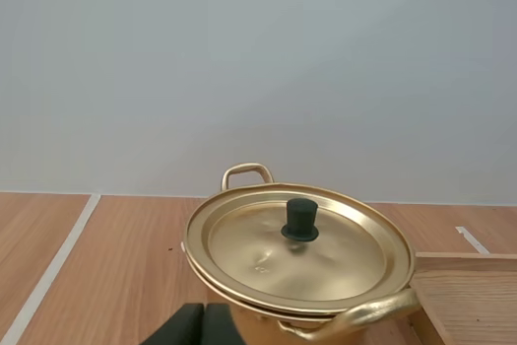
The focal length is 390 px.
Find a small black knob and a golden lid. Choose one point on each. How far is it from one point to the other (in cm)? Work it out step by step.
Small black knob: at (300, 230), depth ≈ 27.7 cm
Golden lid: at (254, 241), depth ≈ 28.0 cm
Gap in the image plane ≈ 3.4 cm
Depth gap = 28.0 - 27.7 = 0.3 cm
Distance = √(gap in the image plane² + depth gap²) = √(3.4² + 0.3²) = 3.4 cm
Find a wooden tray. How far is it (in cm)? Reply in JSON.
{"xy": [484, 324], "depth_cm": 30.9}
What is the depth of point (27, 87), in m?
0.410
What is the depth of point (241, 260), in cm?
26.4
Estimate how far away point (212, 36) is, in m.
0.395
